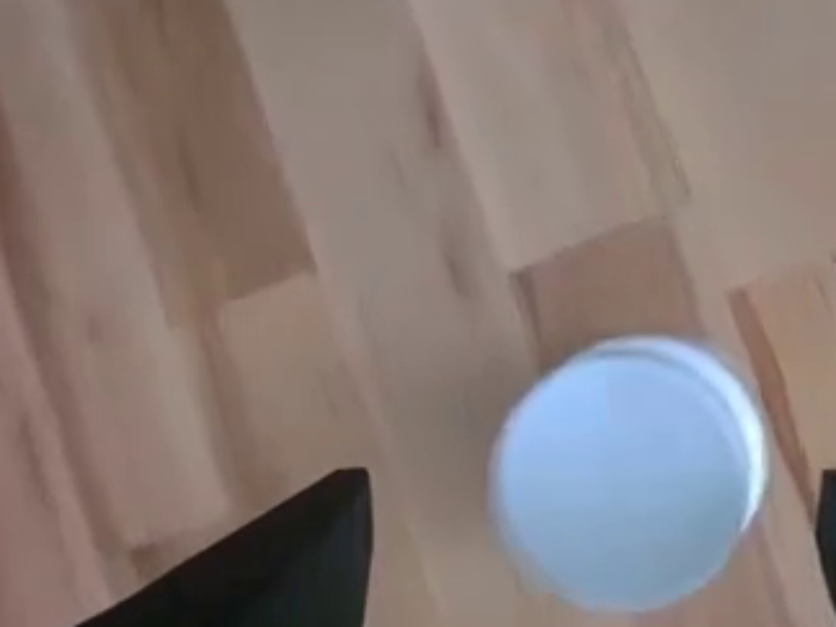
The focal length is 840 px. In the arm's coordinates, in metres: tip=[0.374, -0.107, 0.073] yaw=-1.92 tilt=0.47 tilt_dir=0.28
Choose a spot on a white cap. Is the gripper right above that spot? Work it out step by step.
White cap: pixel (628, 473)
Spot straight below the gripper: (618, 492)
Gap right in the picture ≈ 0.001 m
Gap up in the picture ≈ 0.003 m
Picture right, in the arm's axes = (cos(yaw), sin(yaw)) = (cos(-1.92), sin(-1.92)) = (-0.342, -0.940)
Picture up, in the arm's axes = (-sin(yaw), cos(yaw)) = (0.940, -0.342)
Move = gap right * picture right + gap up * picture up = 0.001 * (-0.342, -0.940) + 0.003 * (0.940, -0.342) = (0.002, -0.002) m
Target = tip + move = (0.374, -0.107) + (0.002, -0.002) = (0.376, -0.109) m
Length of the move = sqrt(0.002^2 + (-0.002)^2) = 0.003 m
Lined up (within 0.02 m)? 0.003 < 0.02, so yes
